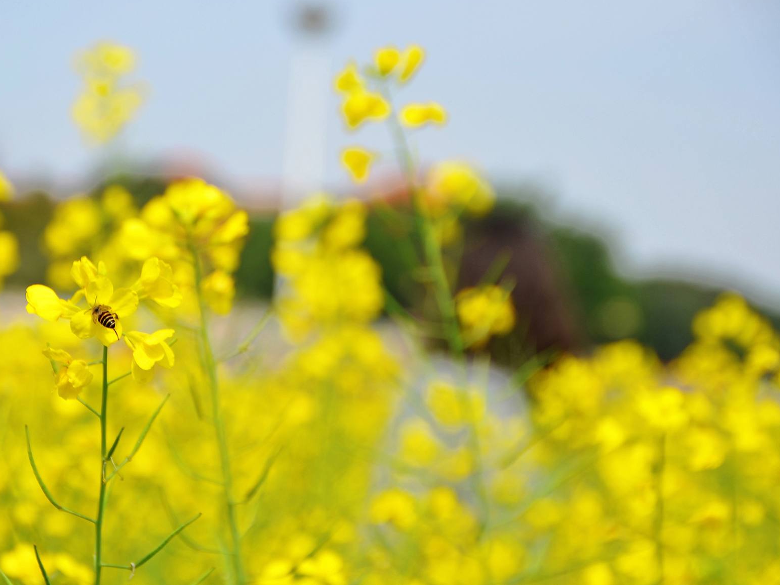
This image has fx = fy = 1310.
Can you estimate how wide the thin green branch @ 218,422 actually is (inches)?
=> Around 0.2 in
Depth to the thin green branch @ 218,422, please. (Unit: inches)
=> Around 19.4 in
